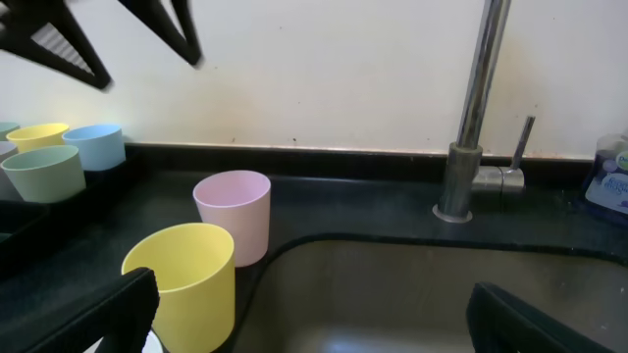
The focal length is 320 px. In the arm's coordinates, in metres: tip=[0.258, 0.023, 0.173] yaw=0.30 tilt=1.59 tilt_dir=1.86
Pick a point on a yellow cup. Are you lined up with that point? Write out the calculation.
Yellow cup: at (186, 251)
Spot straight below the gripper: below the image
Offset right in the image ≈ -0.110 m
Offset up in the image ≈ 0.136 m
Image right, in the arm's axes = (cos(yaw), sin(yaw)) = (cos(0.30), sin(0.30)) = (0.955, 0.296)
Image up, in the arm's axes = (-sin(yaw), cos(yaw)) = (-0.296, 0.955)
Move = offset right · image right + offset up · image up = -0.110 · (0.955, 0.296) + 0.136 · (-0.296, 0.955) = (-0.145, 0.097) m
Target = tip + move = (0.258, 0.023) + (-0.145, 0.097) = (0.113, 0.120) m
Length of the move = √((-0.145)² + 0.097²) = 0.174 m
Lined up (within 0.02 m)? 0.174 ≥ 0.02, so no
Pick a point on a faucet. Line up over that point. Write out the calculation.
Faucet: at (469, 177)
Spot straight below the gripper: below the image
Offset right in the image ≈ 0.173 m
Offset up in the image ≈ 0.263 m
Image right, in the arm's axes = (cos(yaw), sin(yaw)) = (cos(0.30), sin(0.30)) = (0.955, 0.296)
Image up, in the arm's axes = (-sin(yaw), cos(yaw)) = (-0.296, 0.955)
Move = offset right · image right + offset up · image up = 0.173 · (0.955, 0.296) + 0.263 · (-0.296, 0.955) = (0.087, 0.302) m
Target = tip + move = (0.258, 0.023) + (0.087, 0.302) = (0.345, 0.325) m
Length of the move = √(0.087² + 0.302²) = 0.314 m
Already lined up (within 0.02 m)? 0.314 ≥ 0.02, so no
